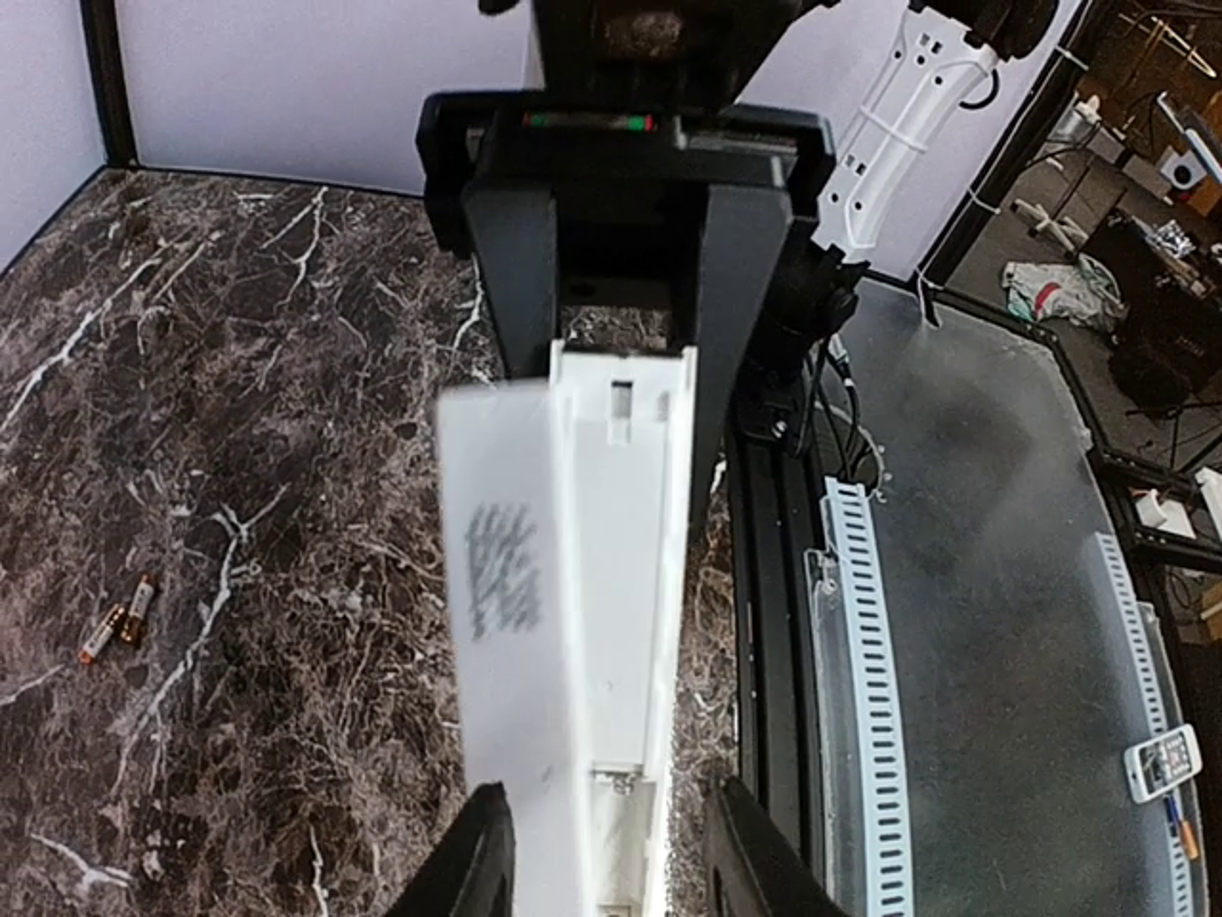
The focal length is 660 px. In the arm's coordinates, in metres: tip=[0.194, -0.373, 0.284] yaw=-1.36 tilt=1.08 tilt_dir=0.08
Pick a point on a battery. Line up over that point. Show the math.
Battery: pixel (104, 631)
Where the gripper would land: (560, 831)
Gap right in the image: about -0.245 m
Gap up in the image: about 0.092 m
Image right, in the arm's axes = (cos(yaw), sin(yaw)) = (cos(-1.36), sin(-1.36)) = (0.209, -0.978)
Image up, in the arm's axes = (-sin(yaw), cos(yaw)) = (0.978, 0.209)
Move = gap right * image right + gap up * image up = -0.245 * (0.209, -0.978) + 0.092 * (0.978, 0.209) = (0.039, 0.259) m
Goal = tip + move = (0.194, -0.373) + (0.039, 0.259) = (0.233, -0.114) m
Length of the move = sqrt(0.039^2 + 0.259^2) = 0.262 m
Already lined up (within 0.02 m)? 0.262 >= 0.02, so no
